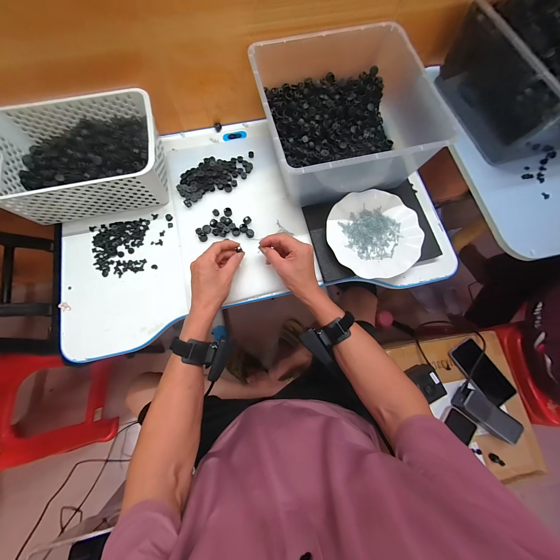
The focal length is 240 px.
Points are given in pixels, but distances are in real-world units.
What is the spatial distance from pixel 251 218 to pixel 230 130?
0.852 feet

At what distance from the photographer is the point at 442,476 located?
257 millimetres

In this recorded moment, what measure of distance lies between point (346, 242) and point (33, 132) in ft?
2.257

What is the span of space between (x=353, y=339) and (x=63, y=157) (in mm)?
653

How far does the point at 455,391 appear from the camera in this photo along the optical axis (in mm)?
614

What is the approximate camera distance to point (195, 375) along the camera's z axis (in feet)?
1.230

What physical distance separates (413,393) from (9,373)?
93.0 cm

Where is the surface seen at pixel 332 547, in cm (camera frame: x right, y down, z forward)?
(4.2, 21.2, 19.2)

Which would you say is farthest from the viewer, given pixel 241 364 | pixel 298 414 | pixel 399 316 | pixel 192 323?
pixel 399 316

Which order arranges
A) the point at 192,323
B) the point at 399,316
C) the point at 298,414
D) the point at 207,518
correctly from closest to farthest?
the point at 207,518
the point at 192,323
the point at 298,414
the point at 399,316

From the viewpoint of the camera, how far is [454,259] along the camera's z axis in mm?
509

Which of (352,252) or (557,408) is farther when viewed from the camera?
(557,408)

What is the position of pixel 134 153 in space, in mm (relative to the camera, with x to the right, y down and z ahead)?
(-274, -240, 459)

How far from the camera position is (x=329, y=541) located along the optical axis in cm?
19.7

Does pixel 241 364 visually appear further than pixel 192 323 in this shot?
Yes

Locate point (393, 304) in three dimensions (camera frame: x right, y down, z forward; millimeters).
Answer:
(509, 108, 1090)

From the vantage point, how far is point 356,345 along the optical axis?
15.66 inches

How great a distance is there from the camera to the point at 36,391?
1.011 m

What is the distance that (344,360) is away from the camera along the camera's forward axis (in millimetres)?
408

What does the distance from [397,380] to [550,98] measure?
53.0 centimetres

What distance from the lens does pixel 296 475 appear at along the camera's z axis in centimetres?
27.8

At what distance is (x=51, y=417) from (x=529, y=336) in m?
1.719
